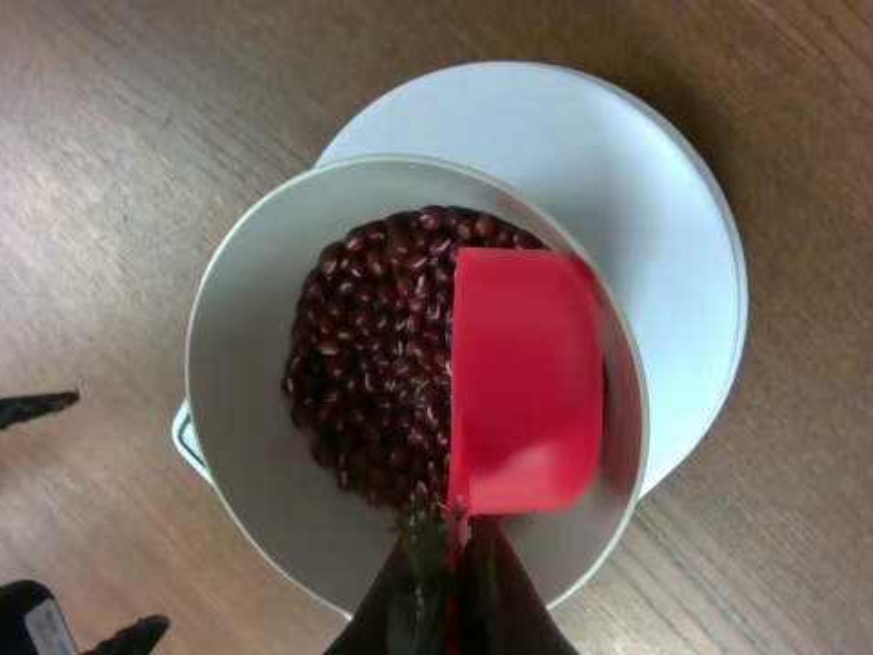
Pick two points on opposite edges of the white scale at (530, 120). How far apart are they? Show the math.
True size ≈ 12.3 cm
Edge pixels: (426, 75), (730, 384)
Size in the image = sqrt((730 - 426)^2 + (384 - 75)^2) = 433 px
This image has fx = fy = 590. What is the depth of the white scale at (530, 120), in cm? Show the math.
Distance = focal length * true size / size in the image = 590 * 12.3 / 433 = 16.8 cm
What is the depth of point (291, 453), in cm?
17.4
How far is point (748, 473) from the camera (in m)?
0.20
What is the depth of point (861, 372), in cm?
18.6
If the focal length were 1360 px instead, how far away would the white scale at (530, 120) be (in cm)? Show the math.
Distance = focal length * true size / size in the image = 1360 * 12.3 / 433 = 38.6 cm
